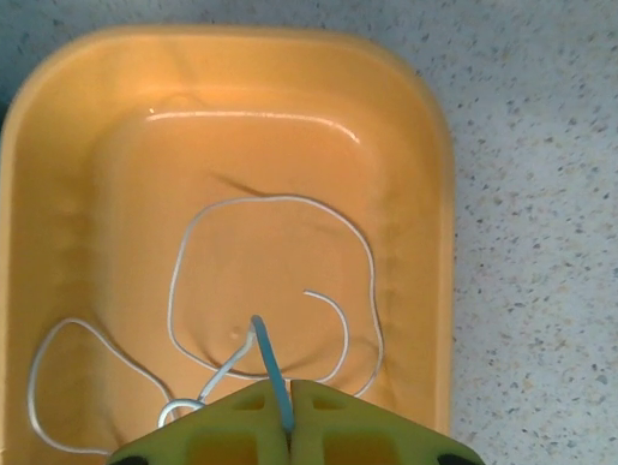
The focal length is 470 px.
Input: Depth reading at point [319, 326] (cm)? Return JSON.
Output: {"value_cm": 22.8}
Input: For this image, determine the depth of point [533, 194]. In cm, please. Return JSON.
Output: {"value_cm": 23.8}
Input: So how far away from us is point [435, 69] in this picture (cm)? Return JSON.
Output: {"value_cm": 23.8}
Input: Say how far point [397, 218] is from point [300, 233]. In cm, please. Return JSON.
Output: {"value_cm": 4.7}
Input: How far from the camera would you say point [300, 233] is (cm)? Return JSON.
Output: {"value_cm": 22.8}
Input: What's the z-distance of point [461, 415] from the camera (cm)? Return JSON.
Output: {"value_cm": 23.6}
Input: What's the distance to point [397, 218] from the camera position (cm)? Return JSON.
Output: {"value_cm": 21.4}
